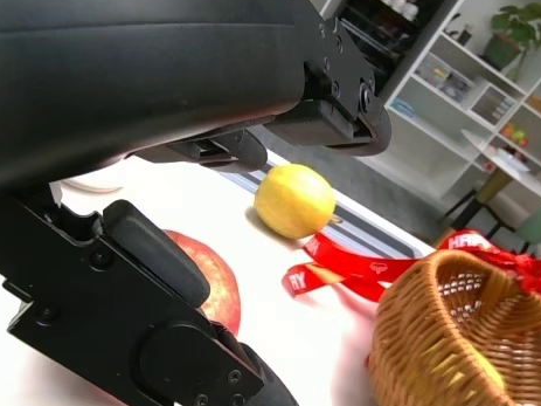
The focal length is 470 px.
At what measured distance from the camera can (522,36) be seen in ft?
10.80

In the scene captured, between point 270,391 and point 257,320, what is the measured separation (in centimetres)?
18.6

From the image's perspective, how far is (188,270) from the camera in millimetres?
106

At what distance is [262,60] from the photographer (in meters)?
0.08

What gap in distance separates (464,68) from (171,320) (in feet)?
12.52

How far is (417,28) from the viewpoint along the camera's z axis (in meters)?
3.40

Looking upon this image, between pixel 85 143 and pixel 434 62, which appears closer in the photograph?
pixel 85 143

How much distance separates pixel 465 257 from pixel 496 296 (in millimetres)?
44

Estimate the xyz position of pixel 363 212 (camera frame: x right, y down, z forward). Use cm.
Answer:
(11.5, 1.2, 56.5)

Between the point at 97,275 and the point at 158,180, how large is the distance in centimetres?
28.2

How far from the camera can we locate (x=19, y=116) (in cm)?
6.0

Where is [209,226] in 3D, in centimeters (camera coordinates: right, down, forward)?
(-4.5, 1.8, 35.2)

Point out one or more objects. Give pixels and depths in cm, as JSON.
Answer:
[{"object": "apple", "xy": [226, 293], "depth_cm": 20.6}]

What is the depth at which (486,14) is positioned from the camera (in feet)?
10.93

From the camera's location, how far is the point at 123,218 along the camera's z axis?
96mm

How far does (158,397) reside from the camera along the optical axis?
10.0 centimetres

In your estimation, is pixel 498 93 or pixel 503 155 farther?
pixel 498 93

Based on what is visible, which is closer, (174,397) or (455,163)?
(174,397)
